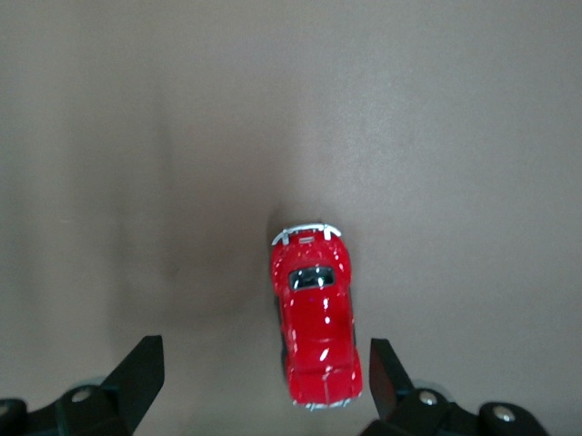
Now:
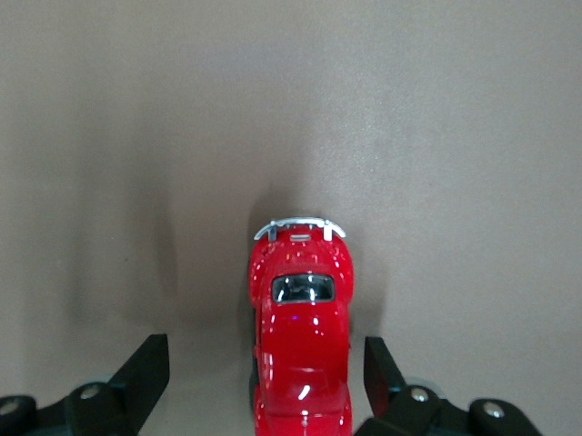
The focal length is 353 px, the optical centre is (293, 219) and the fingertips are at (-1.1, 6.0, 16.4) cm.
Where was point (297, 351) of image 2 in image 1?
[313, 325]
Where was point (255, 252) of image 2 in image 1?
[274, 254]
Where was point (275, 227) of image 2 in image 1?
[287, 233]
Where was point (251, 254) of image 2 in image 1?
[271, 256]
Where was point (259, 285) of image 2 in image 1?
[279, 278]
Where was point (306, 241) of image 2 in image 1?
[312, 241]
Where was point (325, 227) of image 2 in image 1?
[324, 230]
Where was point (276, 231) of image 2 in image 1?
[288, 236]
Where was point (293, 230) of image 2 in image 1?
[300, 234]
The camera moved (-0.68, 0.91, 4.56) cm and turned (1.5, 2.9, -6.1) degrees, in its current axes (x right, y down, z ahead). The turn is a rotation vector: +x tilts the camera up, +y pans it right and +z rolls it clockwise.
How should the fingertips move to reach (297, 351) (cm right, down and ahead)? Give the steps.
In image 1: (313, 325)
Lens distortion: small
Without the rotation = (313, 325) rotated by (-1.5, -2.9, 6.1) degrees = (283, 336)
Parallax in y = 336 − 351 = -15 px
Pixels from centre = 336 − 219 = 117 px
Depth = (focal length × move down − pixels from centre × move ahead) ÷ parallax = (353 × 0.91 − 117 × 4.56) ÷ (-15) = (321.23 − 533.52) ÷ (-15) = -212.29 ÷ (-15) = 14.2 cm
Right of the camera = (x − centre x) × depth ÷ focal length = (297 − 293) × 14.2 ÷ 353 = 0.2 cm
Down from the camera = (y − centre y) × depth ÷ focal length = (351 − 219) × 14.2 ÷ 353 = 5.3 cm
From the fingertips = (right, down, depth) − fingertips = (0.2, 5.3, 14.2) − (-1.1, 6.0, 16.4) = (1.3, -0.7, -2.2) cm
Between the fingers? yes
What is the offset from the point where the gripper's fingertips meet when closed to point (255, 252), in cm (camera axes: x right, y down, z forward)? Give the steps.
In image 1: (274, 254)
Lens distortion: small
Without the rotation = (274, 254) rotated by (-1.5, -2.9, 6.1) degrees = (252, 260)
Parallax in y = 260 − 252 = 8 px, too small to triangulate
Depth ≈ 15.0 cm
Right of the camera = (x − centre x) × depth ÷ focal length = (255 − 293) × 15.0 ÷ 353 = -1.6 cm
Down from the camera = (y − centre y) × depth ÷ focal length = (252 − 219) × 15.0 ÷ 353 = 1.4 cm
From the fingertips = (right, down, depth) − fingertips = (-1.6, 1.4, 15.0) − (-1.1, 6.0, 16.4) = (-0.5, -4.6, -1.4) cm
Between the fingers? no
